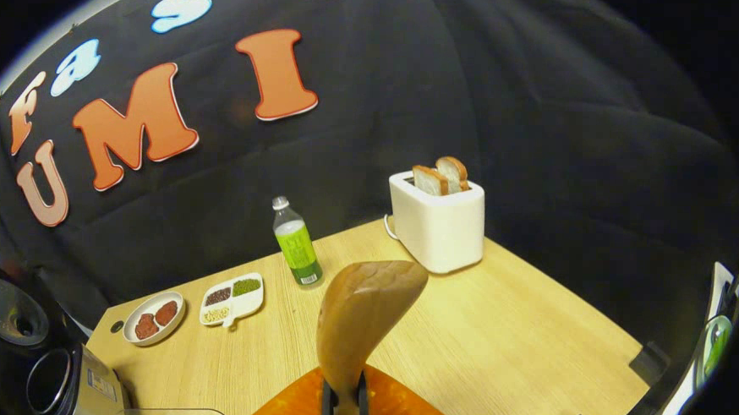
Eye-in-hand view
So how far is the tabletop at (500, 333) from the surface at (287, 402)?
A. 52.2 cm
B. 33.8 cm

B

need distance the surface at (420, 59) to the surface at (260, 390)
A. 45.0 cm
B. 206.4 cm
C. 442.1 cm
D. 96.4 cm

D

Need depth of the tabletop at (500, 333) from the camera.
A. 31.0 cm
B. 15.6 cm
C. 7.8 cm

A

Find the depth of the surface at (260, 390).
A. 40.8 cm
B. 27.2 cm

B

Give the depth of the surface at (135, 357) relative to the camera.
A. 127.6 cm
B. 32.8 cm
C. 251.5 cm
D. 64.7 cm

B

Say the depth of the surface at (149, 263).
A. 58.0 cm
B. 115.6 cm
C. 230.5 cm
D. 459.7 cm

A

